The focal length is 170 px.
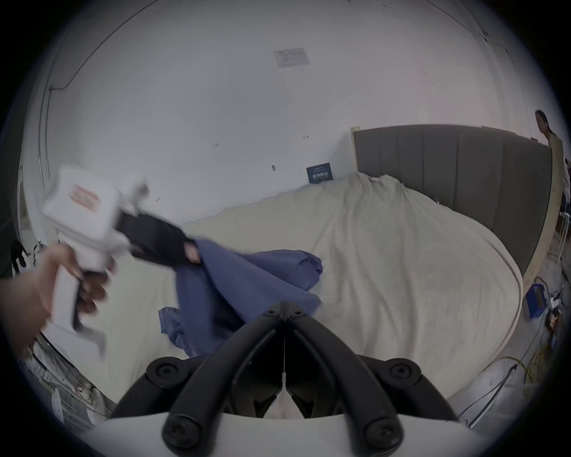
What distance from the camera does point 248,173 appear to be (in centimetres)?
112.1

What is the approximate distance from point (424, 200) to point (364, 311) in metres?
0.459

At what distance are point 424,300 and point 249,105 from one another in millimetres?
1281

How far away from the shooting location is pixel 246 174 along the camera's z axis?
112.5 cm

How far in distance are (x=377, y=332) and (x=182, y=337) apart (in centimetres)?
40.1

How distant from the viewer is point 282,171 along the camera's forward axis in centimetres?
114.0

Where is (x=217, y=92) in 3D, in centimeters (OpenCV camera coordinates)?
(-46.4, -92.9, 84.3)

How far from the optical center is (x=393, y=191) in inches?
23.14

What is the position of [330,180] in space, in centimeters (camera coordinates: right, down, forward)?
(30.3, -32.4, 107.8)

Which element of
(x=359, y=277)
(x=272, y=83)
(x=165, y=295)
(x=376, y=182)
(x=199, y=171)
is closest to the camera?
(x=359, y=277)

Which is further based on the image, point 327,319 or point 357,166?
point 357,166

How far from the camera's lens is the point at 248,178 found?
1.136 metres

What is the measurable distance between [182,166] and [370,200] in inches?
48.32

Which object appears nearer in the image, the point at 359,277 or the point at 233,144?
the point at 359,277

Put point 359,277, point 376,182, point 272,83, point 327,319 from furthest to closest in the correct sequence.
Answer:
1. point 272,83
2. point 376,182
3. point 359,277
4. point 327,319

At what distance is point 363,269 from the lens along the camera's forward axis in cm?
35.3

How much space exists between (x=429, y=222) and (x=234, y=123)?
3.881ft

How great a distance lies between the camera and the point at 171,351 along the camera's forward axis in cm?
25.6

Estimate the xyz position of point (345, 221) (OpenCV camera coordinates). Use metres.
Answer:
(0.197, -0.023, 0.534)

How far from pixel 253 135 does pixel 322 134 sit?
475mm

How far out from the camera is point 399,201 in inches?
20.63

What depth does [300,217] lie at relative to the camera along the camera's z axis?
2.216 ft

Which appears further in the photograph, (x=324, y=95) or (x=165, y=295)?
(x=324, y=95)
